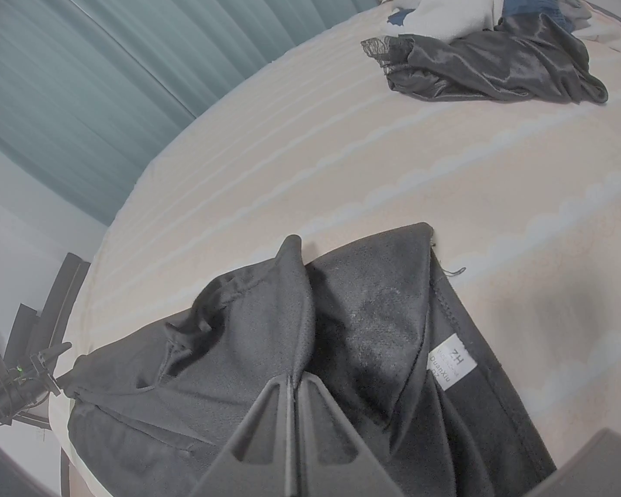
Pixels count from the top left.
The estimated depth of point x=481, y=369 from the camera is 9 centimetres.
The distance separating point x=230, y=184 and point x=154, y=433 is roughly 32 centimetres.
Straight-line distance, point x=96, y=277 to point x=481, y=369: 96 centimetres.
